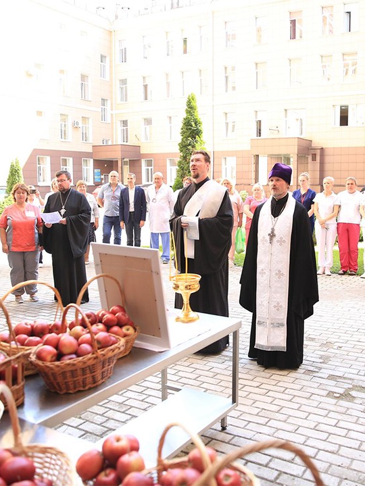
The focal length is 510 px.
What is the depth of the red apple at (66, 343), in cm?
264.3
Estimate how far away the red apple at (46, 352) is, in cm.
259.4
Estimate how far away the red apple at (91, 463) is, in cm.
180.2
